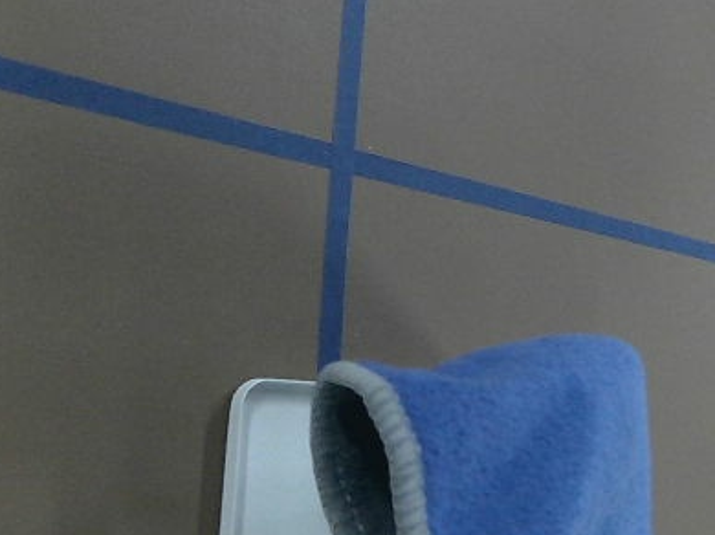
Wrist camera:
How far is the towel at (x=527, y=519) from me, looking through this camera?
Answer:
It's roughly 0.195 meters from the lens.
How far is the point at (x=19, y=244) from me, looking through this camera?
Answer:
It's roughly 0.265 meters from the lens.
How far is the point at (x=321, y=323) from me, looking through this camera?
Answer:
It's roughly 0.320 meters from the lens.
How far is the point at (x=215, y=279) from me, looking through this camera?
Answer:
It's roughly 0.298 meters from the lens.
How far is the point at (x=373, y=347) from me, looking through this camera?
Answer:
It's roughly 0.331 meters from the lens.
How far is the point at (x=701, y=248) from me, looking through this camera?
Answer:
It's roughly 0.451 meters from the lens.
